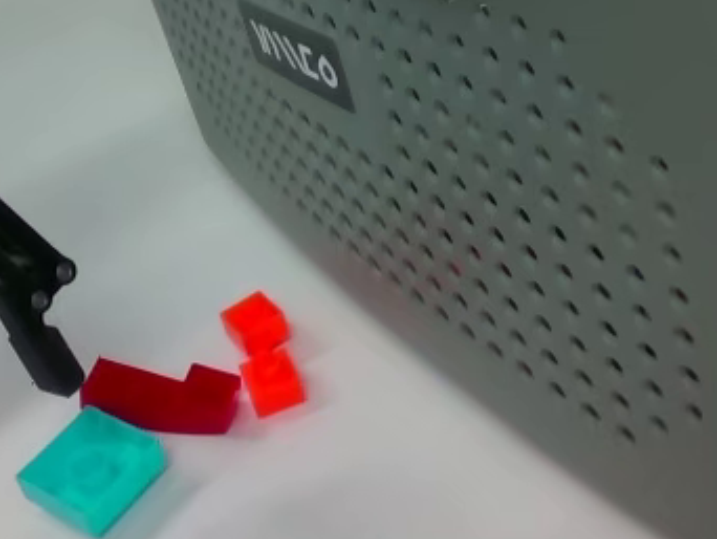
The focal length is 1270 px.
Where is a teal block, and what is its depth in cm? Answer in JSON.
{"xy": [99, 466], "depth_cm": 36.5}
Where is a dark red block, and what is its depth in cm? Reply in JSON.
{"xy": [156, 403], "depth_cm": 38.3}
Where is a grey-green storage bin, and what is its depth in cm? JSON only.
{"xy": [548, 120], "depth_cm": 24.9}
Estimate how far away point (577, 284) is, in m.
0.270
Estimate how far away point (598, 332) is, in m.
0.273
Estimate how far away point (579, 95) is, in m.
0.236
